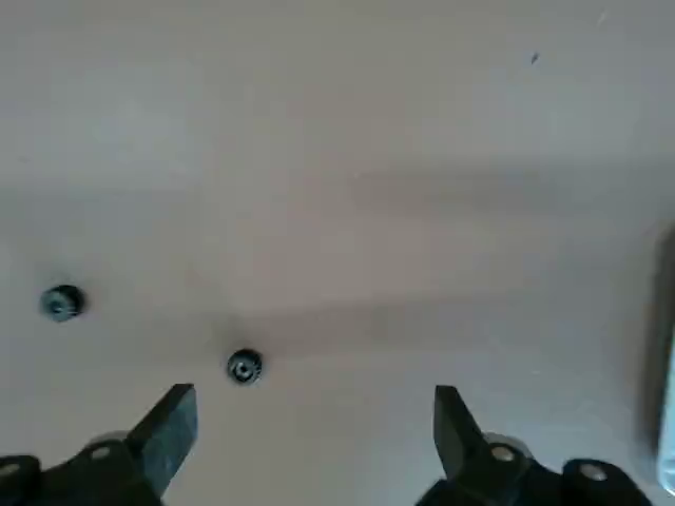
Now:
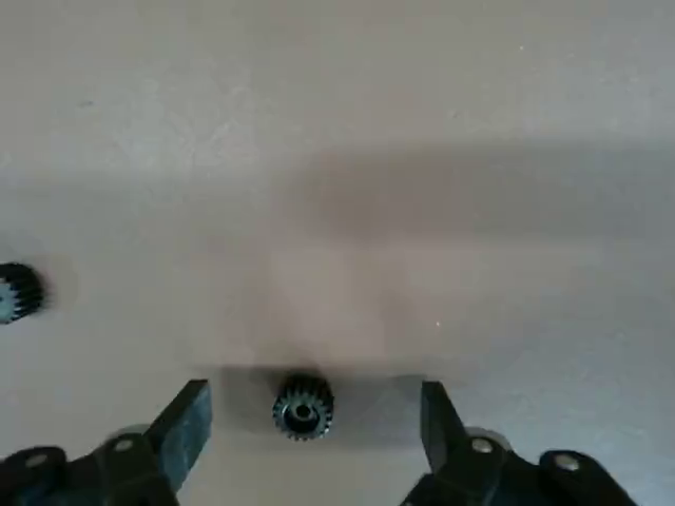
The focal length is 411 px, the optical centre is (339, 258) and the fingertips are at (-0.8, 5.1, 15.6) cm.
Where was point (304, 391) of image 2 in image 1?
[244, 357]
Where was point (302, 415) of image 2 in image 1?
[242, 372]
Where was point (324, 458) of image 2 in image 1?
[258, 395]
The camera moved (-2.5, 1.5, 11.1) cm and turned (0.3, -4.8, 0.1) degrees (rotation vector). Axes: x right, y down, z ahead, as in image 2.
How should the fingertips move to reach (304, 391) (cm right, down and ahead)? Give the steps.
Match in image 1: (244, 357)
Lens distortion: small
Without the rotation = (244, 357) rotated by (-0.3, 4.8, -0.1) degrees = (280, 358)
Disparity in y = 358 - 391 = -33 px
Pixels from centre = 358 - 258 = 100 px
Depth = (focal length × move down - pixels from centre × move ahead) / disparity = (411 × 1.5 - 100 × 11.1) / (-33) = (616.5 - 1110) / (-33) = -493.5 / (-33) = 15.0 cm
Right of the camera = (x - centre x) × depth / focal length = (304 - 339) × 15.0 / 411 = -1.3 cm
Down from the camera = (y - centre y) × depth / focal length = (391 - 258) × 15.0 / 411 = 4.9 cm
Offset = (right, down, depth) - fingertips = (-1.3, 4.9, 15.0) - (-0.8, 5.1, 15.6) = (-0.5, -0.2, -0.6) cm
Between the fingers? yes
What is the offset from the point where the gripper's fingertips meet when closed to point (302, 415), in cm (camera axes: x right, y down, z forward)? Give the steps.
Match in image 1: (242, 372)
Lens distortion: small
Without the rotation = (242, 372) rotated by (-0.3, 4.8, -0.1) degrees = (278, 373)
Disparity in y = 373 - 415 = -42 px
Pixels from centre = 373 - 258 = 115 px
Depth = (focal length × move down - pixels from centre × move ahead) / disparity = (411 × 1.5 - 115 × 11.1) / (-42) = (616.5 - 1276.5) / (-42) = -660 / (-42) = 15.7 cm
Right of the camera = (x - centre x) × depth / focal length = (302 - 339) × 15.7 / 411 = -1.4 cm
Down from the camera = (y - centre y) × depth / focal length = (415 - 258) × 15.7 / 411 = 6.0 cm
Offset = (right, down, depth) - fingertips = (-1.4, 6.0, 15.7) - (-0.8, 5.1, 15.6) = (-0.6, 0.9, 0.1) cm
Between the fingers? maybe
